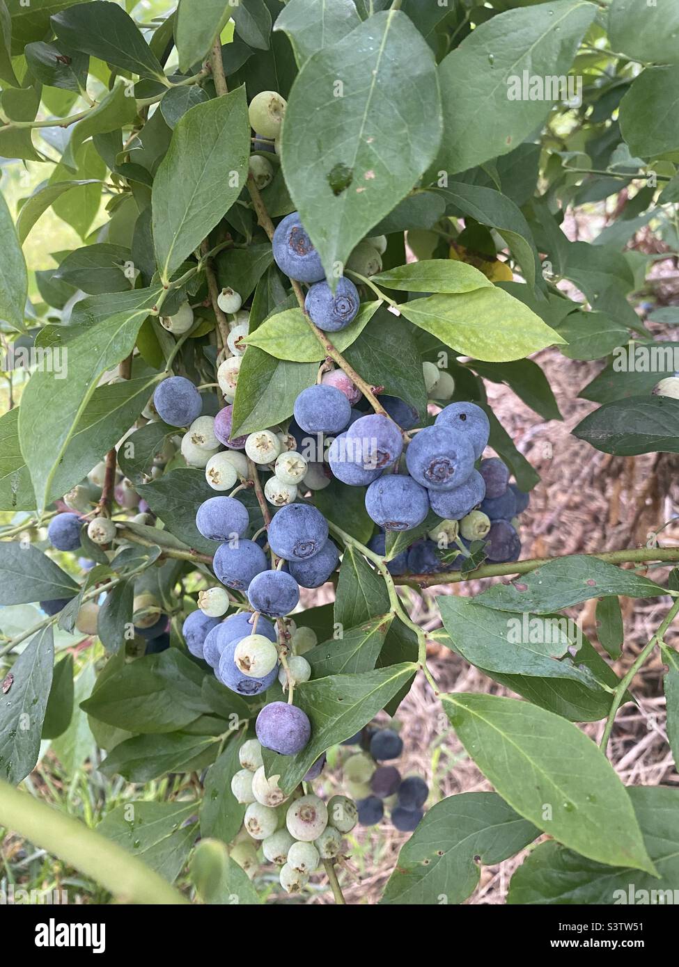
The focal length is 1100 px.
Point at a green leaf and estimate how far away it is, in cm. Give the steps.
Position in the image: (359, 131)
Opposite edges: (329, 275), (398, 12)
Span in pixels = sqrt((398 - 329)**2 + (275 - 12)**2) = 272 px
Real span ~ 5.7 cm
Depth = focal length * real span / span in pixels = 1100 * 5.7 / 272 = 23.1 cm
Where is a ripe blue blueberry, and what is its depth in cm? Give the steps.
Position in the image: (297, 252)
Opposite edges: (282, 220), (310, 282)
Span in pixels = sqrt((310 - 282)**2 + (282 - 220)**2) = 68 px
Real span ~ 1.6 cm
Depth = focal length * real span / span in pixels = 1100 * 1.6 / 68 = 25.9 cm
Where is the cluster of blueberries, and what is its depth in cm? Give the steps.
Position in the image: (383, 780)
Opposite edges: (361, 731), (407, 832)
Span in pixels = sqrt((407 - 361)**2 + (832 - 731)**2) = 111 px
Real span ~ 4.7 cm
Depth = focal length * real span / span in pixels = 1100 * 4.7 / 111 = 46.6 cm
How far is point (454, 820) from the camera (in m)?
0.275
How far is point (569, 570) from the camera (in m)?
0.285
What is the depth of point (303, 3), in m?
0.247
